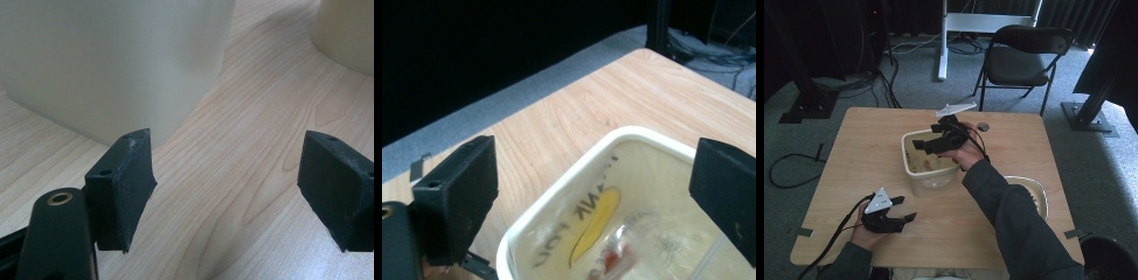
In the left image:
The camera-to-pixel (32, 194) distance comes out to 0.151 metres.
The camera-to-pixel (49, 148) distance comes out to 0.173 metres.
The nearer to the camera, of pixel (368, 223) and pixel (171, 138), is pixel (368, 223).
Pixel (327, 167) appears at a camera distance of 0.083 metres.
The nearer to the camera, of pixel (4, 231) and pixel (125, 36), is pixel (125, 36).
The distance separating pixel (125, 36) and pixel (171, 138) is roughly 0.088 metres.
